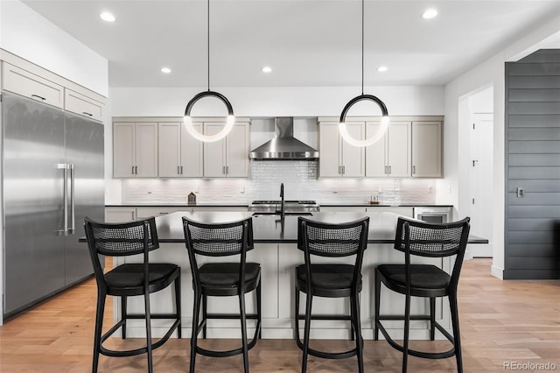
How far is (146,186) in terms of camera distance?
5.90 m

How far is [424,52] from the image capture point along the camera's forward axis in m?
4.09

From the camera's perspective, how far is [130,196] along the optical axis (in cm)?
591

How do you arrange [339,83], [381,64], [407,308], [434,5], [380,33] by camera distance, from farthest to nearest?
1. [339,83]
2. [381,64]
3. [380,33]
4. [434,5]
5. [407,308]

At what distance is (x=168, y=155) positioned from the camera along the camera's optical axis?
18.4 ft

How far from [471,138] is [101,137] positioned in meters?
5.75

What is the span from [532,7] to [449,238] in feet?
8.72

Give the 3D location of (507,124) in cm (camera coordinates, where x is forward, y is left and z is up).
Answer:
(404, -292, 79)

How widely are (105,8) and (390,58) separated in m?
3.40

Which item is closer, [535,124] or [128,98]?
[535,124]

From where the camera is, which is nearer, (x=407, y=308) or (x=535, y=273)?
(x=407, y=308)

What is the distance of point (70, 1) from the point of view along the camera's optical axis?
9.57ft

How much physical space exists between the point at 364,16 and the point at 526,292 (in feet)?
11.7

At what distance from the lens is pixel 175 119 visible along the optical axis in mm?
5594

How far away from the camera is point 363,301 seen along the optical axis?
2529 mm

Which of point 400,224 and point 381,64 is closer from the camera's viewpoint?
point 400,224

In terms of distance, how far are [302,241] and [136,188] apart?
15.8ft

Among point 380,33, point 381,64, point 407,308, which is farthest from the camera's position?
point 381,64

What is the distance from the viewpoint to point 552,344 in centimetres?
246

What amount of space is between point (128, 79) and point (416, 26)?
4.30 metres

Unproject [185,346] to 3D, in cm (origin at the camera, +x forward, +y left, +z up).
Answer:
(242, 72, -122)

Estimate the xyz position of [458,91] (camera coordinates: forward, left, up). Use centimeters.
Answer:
(509, -289, 154)

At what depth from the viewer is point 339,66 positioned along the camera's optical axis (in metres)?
4.55
